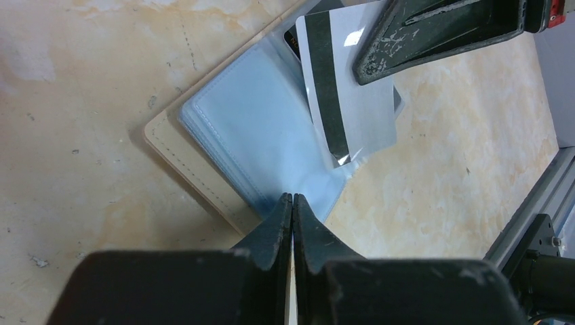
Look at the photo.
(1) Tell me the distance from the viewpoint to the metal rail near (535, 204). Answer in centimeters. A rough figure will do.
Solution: The depth is 37 centimeters.
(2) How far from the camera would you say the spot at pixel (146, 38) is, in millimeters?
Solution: Somewhere near 127 millimeters.
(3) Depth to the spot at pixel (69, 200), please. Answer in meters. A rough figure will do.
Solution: The camera is 0.11 meters from the spot at pixel (69, 200).
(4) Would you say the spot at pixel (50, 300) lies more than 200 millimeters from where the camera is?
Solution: no
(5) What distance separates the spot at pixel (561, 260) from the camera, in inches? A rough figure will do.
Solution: 12 inches or so.
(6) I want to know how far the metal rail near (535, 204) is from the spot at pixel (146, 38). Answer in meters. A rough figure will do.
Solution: Best guess: 0.46 meters.
